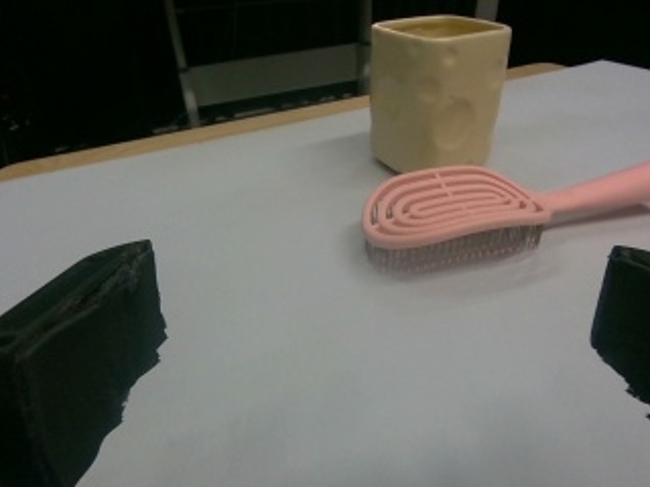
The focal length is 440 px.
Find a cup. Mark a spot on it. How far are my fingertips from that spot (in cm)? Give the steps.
Where the fingertips would meet: pixel (372, 273), depth ~ 11.4 cm
Cup: pixel (437, 53), depth ~ 29.2 cm
Forward = object depth - fingertip depth = 29.2 - 11.4 = 17.8 cm
Right of the fingertips ~ 5.8 cm
Down from the fingertips ~ -13.4 cm
Distance = sqrt(forward**2 + right**2 + down**2) = sqrt(17.8**2 + 5.8**2 + (-13.4)**2) = 23.0 cm
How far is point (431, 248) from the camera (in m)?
0.273
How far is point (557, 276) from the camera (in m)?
0.260
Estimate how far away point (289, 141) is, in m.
0.441
